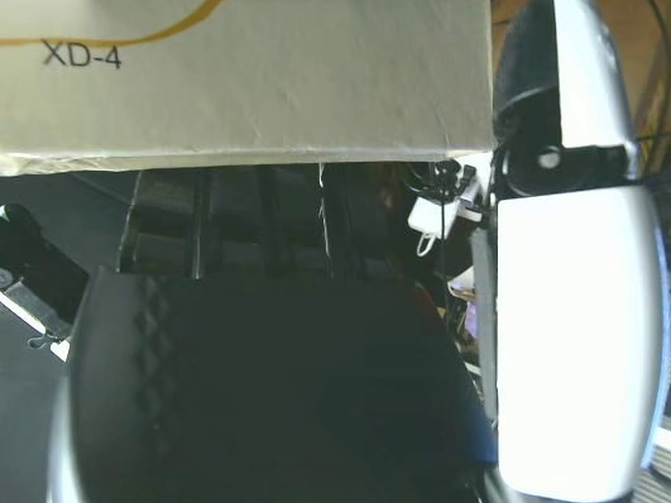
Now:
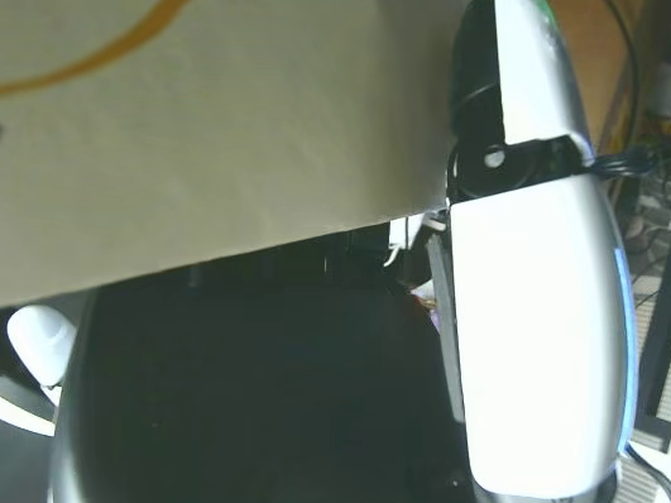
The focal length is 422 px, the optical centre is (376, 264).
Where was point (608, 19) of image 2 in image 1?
[641, 4]
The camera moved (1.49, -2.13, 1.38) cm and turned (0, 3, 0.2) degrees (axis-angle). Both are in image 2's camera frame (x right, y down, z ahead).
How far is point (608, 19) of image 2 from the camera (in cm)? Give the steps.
Match in image 1: (641, 4)
Lens distortion: too large to triangulate
Depth ~ 53.3 cm
